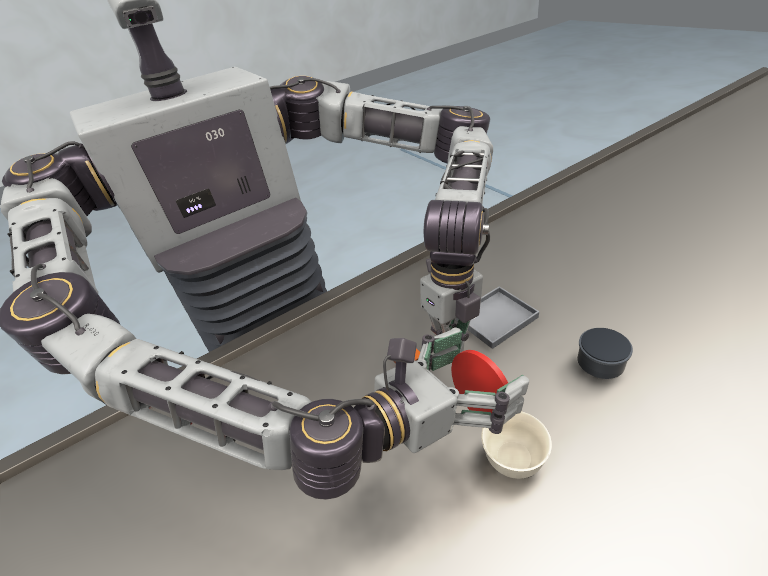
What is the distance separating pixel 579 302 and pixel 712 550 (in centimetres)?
46.1

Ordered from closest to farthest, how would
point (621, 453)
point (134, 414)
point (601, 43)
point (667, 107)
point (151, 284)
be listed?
1. point (134, 414)
2. point (621, 453)
3. point (151, 284)
4. point (667, 107)
5. point (601, 43)

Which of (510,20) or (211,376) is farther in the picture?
(510,20)

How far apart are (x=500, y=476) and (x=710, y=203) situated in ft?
3.050

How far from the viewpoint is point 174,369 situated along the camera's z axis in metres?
0.503

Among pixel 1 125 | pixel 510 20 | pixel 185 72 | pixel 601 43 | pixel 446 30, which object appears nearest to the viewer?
pixel 1 125

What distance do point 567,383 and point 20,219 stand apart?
35.79 inches

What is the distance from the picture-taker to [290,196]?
3.251 feet

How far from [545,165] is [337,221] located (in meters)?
1.493

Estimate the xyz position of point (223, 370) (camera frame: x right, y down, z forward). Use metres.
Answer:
(-0.179, 0.092, 0.491)

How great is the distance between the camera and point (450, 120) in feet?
2.867

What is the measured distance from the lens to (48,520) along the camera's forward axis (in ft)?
2.244

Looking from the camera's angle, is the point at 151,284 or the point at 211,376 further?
the point at 151,284

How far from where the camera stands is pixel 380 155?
3.555 m

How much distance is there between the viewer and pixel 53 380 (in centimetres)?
204.7

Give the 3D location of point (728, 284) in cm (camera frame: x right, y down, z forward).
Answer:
(68.8, -0.7, 88.1)

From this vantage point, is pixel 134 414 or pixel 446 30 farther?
pixel 446 30

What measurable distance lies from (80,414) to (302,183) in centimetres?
209.2

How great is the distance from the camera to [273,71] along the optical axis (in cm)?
503.5

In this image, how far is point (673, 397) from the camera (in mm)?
706

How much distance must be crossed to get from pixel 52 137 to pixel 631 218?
5.037m

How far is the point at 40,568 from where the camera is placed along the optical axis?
62.9cm

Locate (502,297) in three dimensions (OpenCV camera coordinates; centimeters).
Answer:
(25.0, 2.0, 92.9)
